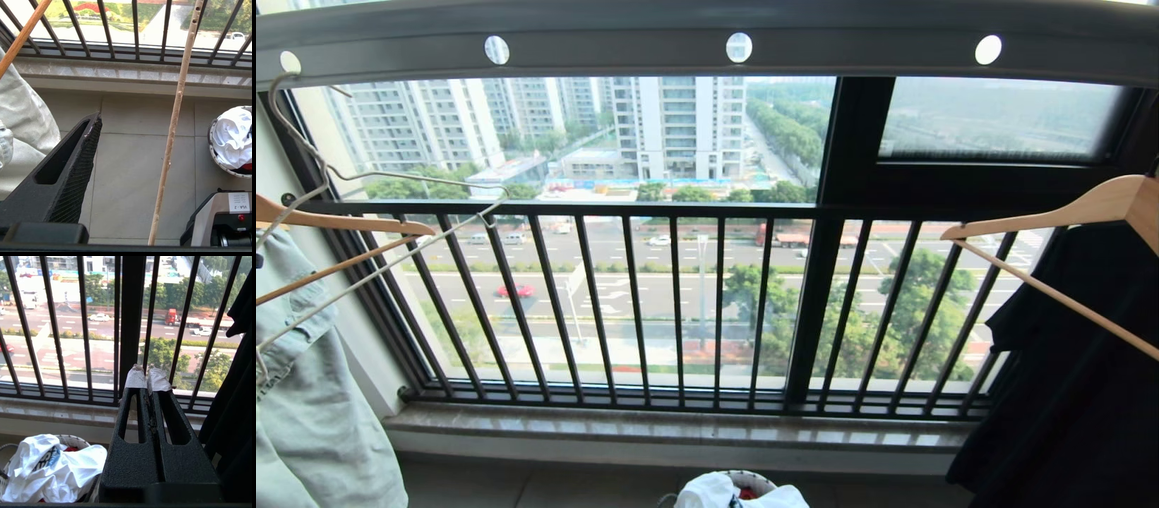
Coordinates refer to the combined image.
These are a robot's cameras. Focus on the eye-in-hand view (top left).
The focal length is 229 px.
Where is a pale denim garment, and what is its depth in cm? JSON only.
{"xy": [24, 112], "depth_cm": 61.7}
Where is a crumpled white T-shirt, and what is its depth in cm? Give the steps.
Pixel: (237, 140)
Endpoints: (229, 109), (241, 165)
Size in the image = sqrt((241 - 229)^2 + (165 - 109)^2) = 57 px
Actual size: about 26.2 cm
Depth = focal length * actual size / size in the image = 229 * 26.2 / 57 = 105.3 cm
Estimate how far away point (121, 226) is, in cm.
127.8
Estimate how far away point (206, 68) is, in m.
1.23
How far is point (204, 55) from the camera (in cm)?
117.6
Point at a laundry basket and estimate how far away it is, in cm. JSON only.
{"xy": [215, 153], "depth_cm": 108.6}
